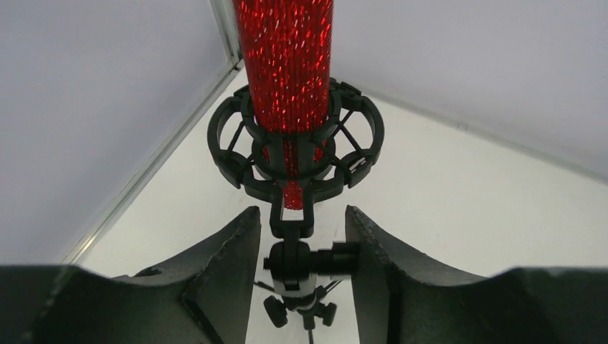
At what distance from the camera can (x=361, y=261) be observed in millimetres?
111

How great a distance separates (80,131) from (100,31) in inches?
4.91

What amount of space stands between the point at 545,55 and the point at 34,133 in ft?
1.923

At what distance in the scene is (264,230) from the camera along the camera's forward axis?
1.317 ft

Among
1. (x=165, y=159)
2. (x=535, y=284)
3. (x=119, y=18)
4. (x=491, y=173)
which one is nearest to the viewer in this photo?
(x=535, y=284)

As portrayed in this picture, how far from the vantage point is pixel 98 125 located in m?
0.407

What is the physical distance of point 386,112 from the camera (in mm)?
484

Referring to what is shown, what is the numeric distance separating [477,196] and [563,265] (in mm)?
120

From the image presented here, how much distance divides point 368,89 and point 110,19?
37.2 cm

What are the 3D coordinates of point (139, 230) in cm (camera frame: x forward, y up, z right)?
(41.1, -7.3, -22.5)

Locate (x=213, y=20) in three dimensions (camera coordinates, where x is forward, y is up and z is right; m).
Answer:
(0.532, 0.267, -0.163)

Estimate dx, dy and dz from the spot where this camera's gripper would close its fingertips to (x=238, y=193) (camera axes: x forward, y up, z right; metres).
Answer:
(0.282, -0.007, -0.095)

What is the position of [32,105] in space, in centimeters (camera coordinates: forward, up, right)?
(33.0, 7.5, -29.6)

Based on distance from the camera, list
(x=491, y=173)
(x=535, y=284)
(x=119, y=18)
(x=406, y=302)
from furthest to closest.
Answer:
(x=491, y=173) > (x=119, y=18) > (x=406, y=302) > (x=535, y=284)

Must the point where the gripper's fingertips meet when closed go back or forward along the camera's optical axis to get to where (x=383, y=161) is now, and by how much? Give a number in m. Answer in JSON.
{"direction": "forward", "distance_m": 0.293}

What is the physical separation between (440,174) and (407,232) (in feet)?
0.328

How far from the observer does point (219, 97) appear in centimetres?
51.9

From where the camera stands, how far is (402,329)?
0.212 ft

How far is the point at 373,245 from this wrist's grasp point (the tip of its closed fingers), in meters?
0.058

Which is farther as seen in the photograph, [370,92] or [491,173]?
[370,92]

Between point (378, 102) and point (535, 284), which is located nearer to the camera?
point (535, 284)

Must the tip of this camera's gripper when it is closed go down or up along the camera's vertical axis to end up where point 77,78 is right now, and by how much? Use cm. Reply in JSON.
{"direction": "up", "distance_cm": 13.2}

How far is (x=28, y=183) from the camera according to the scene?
351 millimetres

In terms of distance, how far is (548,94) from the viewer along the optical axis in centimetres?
38.8

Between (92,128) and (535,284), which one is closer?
(535,284)

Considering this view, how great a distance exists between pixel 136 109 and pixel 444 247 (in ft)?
1.521

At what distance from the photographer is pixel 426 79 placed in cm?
45.7
